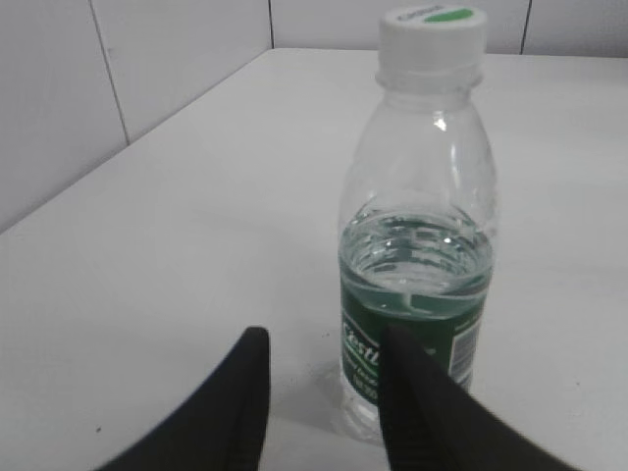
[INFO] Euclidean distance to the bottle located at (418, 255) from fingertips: 0.07 meters.
